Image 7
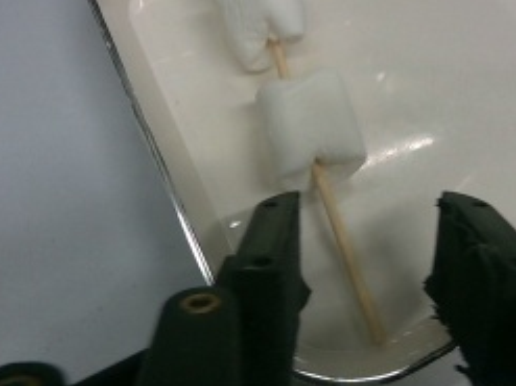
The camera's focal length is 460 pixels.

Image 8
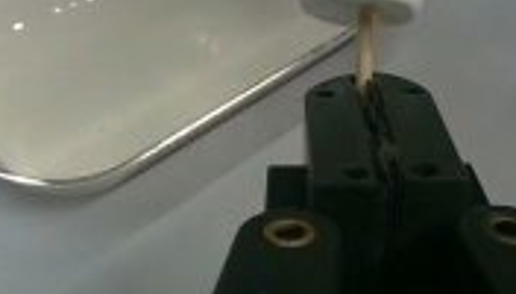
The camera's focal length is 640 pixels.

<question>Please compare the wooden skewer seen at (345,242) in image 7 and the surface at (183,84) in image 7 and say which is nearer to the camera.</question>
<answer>The wooden skewer seen at (345,242) in image 7.</answer>
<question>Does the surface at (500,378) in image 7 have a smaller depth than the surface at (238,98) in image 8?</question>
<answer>Yep.</answer>
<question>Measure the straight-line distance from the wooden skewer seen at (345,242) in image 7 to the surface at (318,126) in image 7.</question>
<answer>31 millimetres.</answer>
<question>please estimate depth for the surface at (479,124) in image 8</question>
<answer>216 millimetres.</answer>
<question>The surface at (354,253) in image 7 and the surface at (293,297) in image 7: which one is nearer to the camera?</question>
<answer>The surface at (293,297) in image 7.</answer>
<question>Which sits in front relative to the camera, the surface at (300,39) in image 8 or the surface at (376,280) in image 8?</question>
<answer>The surface at (376,280) in image 8.</answer>
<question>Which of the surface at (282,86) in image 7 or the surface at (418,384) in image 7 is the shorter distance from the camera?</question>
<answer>The surface at (418,384) in image 7.</answer>
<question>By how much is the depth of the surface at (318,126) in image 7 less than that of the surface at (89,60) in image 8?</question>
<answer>91 millimetres.</answer>
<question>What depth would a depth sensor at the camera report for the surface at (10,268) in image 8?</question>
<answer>169 millimetres.</answer>
